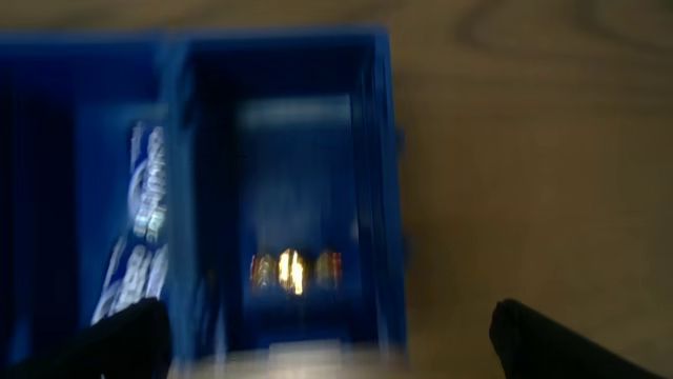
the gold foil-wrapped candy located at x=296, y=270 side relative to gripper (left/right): left
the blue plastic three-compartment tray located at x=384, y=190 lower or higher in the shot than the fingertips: higher
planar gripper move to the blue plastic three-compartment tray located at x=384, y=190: 21 mm to the right and 0 mm up
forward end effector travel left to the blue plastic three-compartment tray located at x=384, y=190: 67 mm
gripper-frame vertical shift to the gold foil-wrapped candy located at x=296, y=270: 78 mm down
